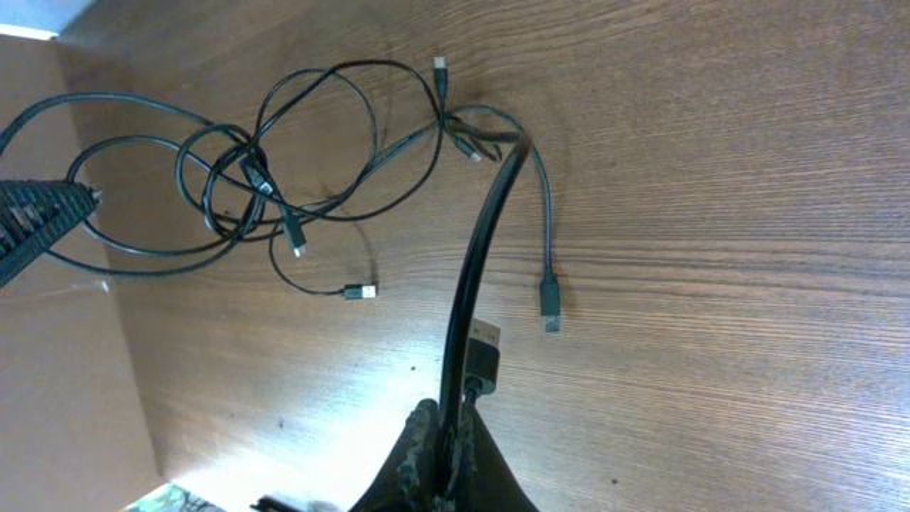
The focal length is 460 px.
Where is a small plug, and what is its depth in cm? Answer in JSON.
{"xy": [548, 283], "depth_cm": 34.0}
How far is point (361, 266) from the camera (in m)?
0.458
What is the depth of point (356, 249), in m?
0.458
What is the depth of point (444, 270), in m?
0.403
